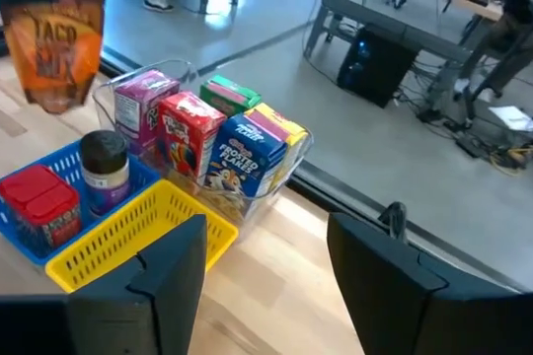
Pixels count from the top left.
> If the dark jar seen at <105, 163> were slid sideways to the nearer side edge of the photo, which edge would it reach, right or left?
left
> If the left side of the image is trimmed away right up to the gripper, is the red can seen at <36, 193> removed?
yes
